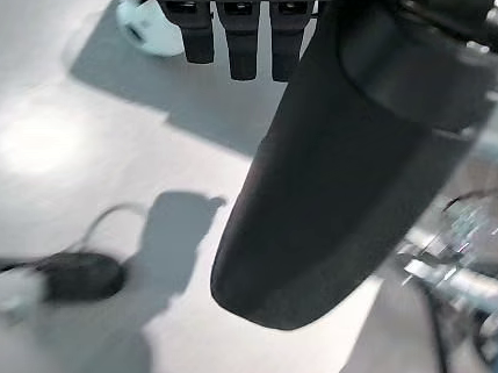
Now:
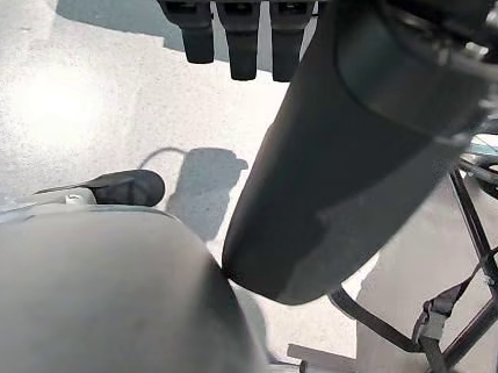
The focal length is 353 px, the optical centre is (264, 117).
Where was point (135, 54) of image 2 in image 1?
[134, 126]
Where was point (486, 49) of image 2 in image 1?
on the gripper
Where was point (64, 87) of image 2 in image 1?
[52, 148]
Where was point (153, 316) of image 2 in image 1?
out of view
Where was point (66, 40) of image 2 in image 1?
[69, 101]
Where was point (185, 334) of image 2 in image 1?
out of view
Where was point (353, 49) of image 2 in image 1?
on the gripper
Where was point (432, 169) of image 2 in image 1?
on the gripper
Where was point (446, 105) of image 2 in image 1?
on the gripper
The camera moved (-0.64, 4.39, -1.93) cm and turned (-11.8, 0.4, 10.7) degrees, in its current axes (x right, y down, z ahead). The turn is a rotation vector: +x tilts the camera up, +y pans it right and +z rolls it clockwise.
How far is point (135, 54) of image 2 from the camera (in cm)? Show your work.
Match in image 1: (134, 126)
Lens distortion: small
With the camera's turn undone = (134, 126) rotated by (11.8, -0.4, -10.7) degrees = (127, 78)
Parallax in y = 78 - 54 = 24 px
Pixels from centre = 78 - 117 = -39 px
Depth = (focal length * move down - pixels from centre * move ahead) / parallax = (353 * 4.39 - (-39) * (-1.93)) / 24 = (1549.67 - 75.27) / 24 = 1474.4 / 24 = 61.4 cm
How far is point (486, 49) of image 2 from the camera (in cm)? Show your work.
Match in image 1: it moves with the camera, so can't triangulate
Depth ≈ 6.0 cm
